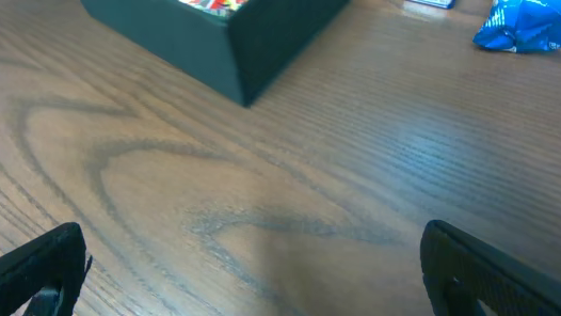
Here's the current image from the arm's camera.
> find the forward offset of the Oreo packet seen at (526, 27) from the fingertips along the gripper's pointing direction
Approximately 16.0 centimetres
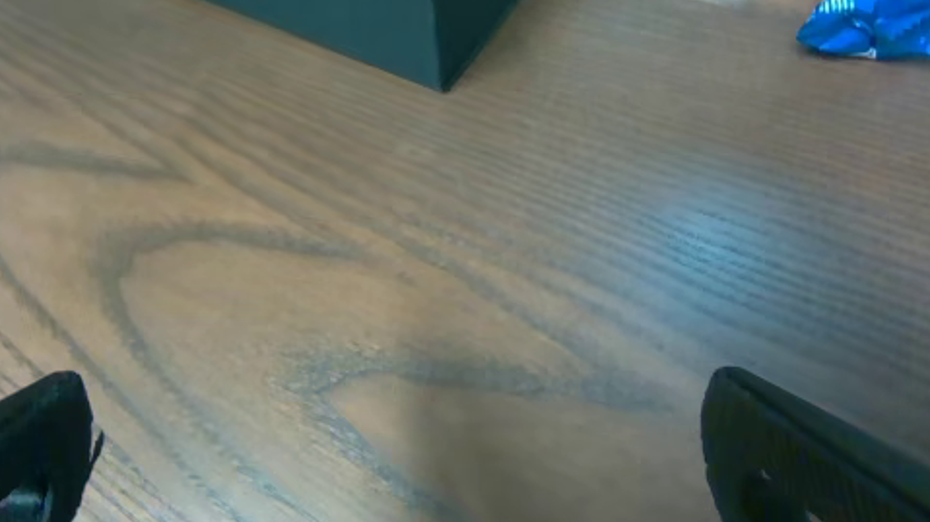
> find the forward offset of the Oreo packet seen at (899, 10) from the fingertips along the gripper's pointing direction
Approximately 15.8 centimetres
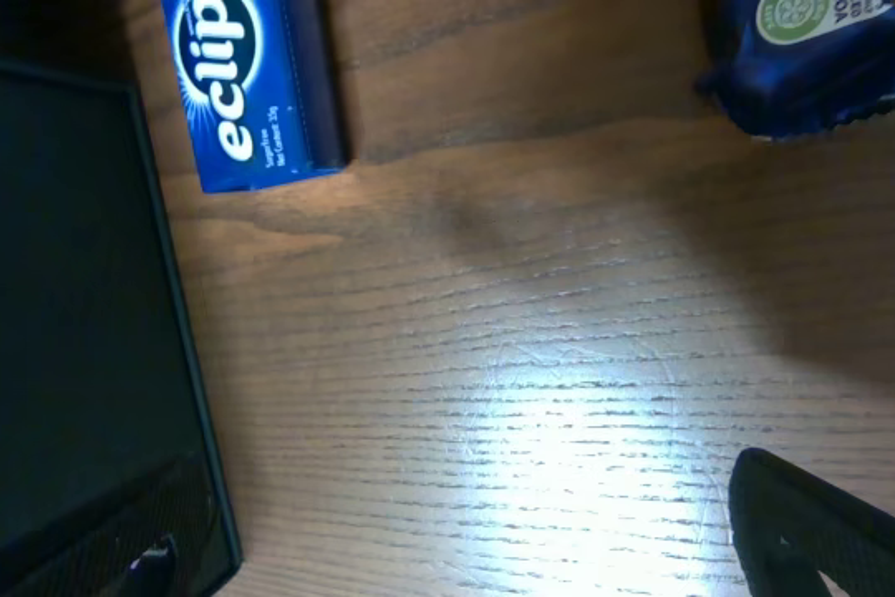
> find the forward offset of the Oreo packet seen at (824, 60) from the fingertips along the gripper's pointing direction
Approximately 2.7 centimetres
